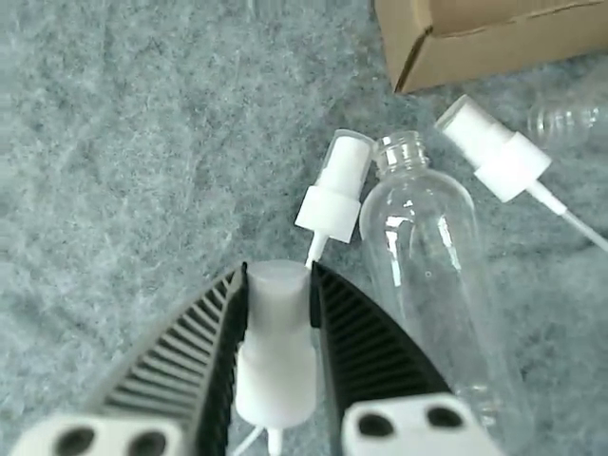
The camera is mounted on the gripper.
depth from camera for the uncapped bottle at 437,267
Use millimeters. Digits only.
167
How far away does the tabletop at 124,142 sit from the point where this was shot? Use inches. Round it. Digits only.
7
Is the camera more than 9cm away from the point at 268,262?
Yes.
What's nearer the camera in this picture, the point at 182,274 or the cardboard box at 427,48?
cardboard box at 427,48
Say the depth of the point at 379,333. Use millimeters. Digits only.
102
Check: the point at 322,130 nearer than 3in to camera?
No.
